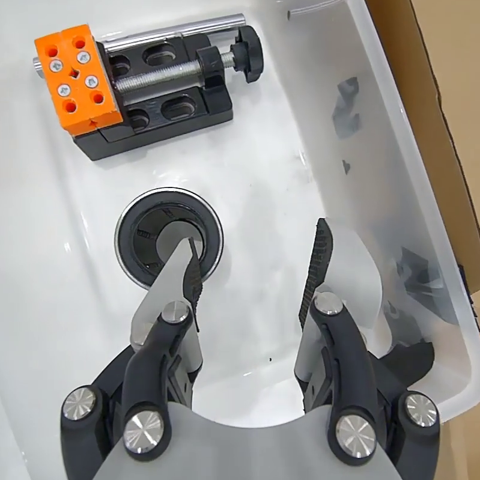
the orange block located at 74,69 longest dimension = 59 millimetres
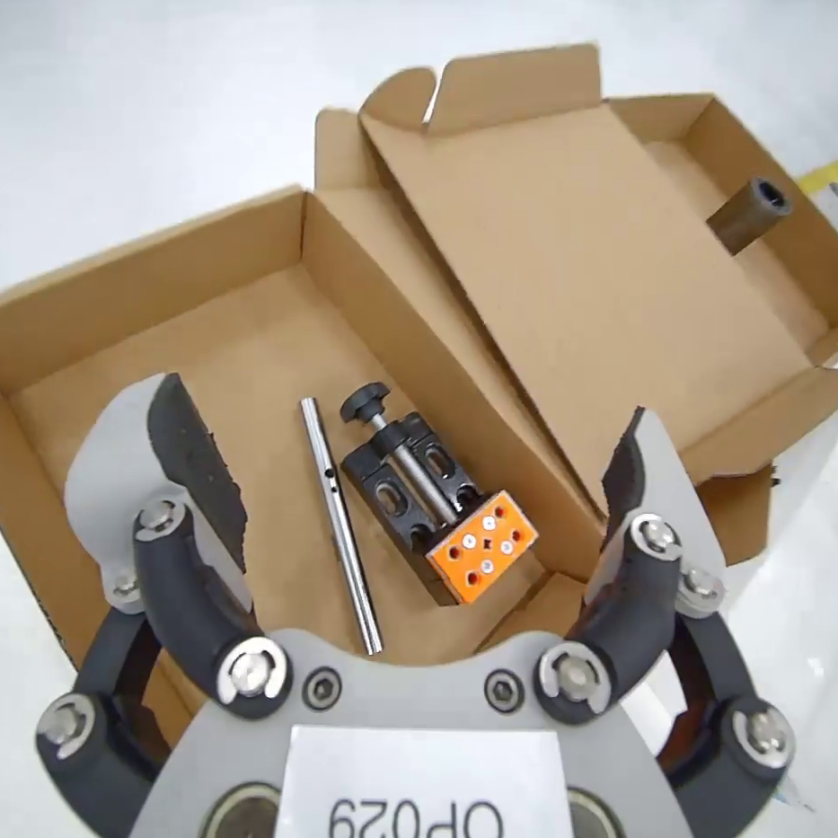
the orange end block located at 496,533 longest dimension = 57 millimetres
